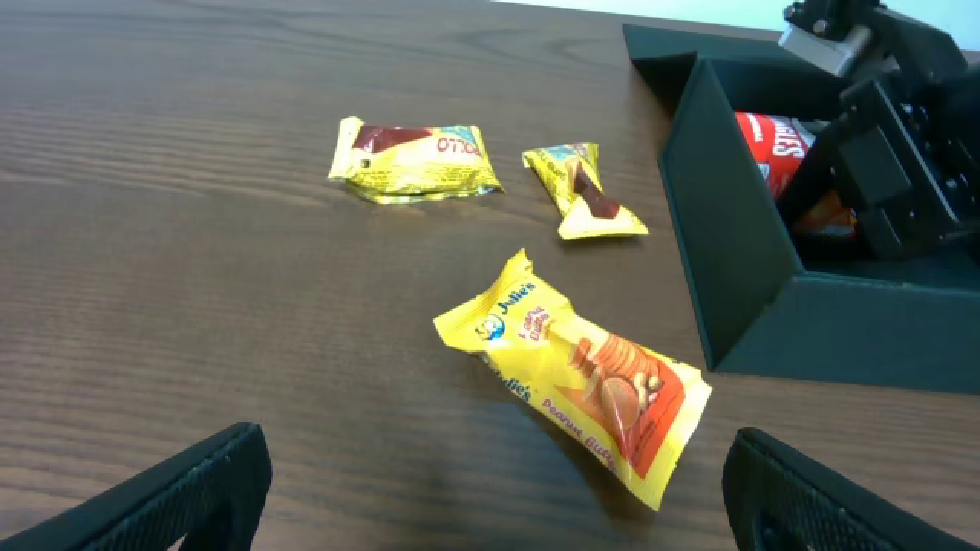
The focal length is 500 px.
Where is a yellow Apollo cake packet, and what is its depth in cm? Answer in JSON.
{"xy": [400, 163], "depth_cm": 29.9}
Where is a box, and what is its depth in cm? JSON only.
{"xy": [865, 322], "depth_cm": 21.2}
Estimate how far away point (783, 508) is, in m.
0.077
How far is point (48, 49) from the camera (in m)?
0.406
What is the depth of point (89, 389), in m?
0.222
